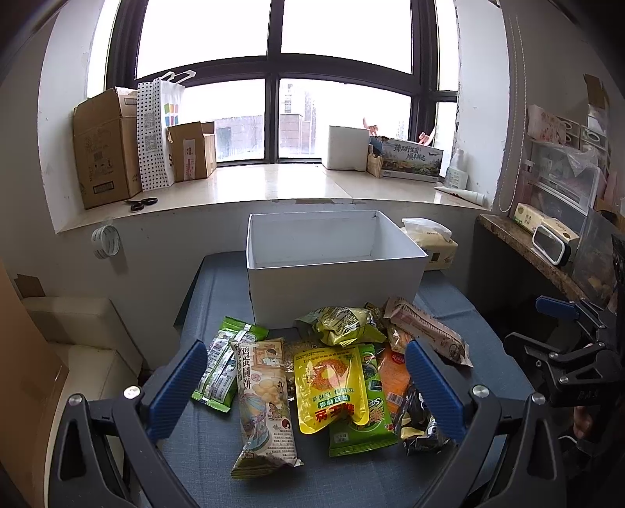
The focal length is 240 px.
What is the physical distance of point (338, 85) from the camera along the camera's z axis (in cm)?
85.1

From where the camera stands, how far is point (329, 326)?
310mm

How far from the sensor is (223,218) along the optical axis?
0.535 metres

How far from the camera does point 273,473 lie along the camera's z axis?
194mm

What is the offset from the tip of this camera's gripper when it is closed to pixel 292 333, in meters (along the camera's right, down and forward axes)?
(-0.025, 0.066, 0.246)

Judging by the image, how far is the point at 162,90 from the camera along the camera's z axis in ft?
1.710

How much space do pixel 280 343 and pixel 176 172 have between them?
2.450 feet

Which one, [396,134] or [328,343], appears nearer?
[328,343]

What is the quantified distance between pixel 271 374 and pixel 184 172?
0.770 metres

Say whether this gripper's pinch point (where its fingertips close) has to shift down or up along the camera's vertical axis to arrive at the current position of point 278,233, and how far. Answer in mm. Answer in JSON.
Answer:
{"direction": "up", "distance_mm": 115}

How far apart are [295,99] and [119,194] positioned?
81.6 centimetres

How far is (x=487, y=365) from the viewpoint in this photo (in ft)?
1.002

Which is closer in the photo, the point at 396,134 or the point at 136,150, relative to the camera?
the point at 136,150

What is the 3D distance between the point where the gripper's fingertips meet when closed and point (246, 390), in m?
0.162

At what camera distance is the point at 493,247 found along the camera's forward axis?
0.744 metres

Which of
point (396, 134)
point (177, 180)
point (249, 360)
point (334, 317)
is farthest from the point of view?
point (396, 134)

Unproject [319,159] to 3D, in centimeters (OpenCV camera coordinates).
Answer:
(5.1, -51.5, 102.9)

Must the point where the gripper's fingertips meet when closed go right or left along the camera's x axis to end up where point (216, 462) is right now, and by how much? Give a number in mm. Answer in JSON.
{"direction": "left", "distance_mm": 106}

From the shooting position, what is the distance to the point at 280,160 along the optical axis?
3.273 feet

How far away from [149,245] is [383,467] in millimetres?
671

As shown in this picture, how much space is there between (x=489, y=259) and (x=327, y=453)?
945mm

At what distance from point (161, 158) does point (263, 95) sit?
1.726 feet

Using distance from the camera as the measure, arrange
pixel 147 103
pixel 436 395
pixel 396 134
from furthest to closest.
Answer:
pixel 396 134
pixel 147 103
pixel 436 395

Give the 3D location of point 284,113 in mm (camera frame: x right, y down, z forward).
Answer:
(-105, -695, 897)

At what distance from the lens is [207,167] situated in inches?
29.14

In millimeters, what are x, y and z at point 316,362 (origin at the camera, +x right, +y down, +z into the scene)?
(11, 117, 294)
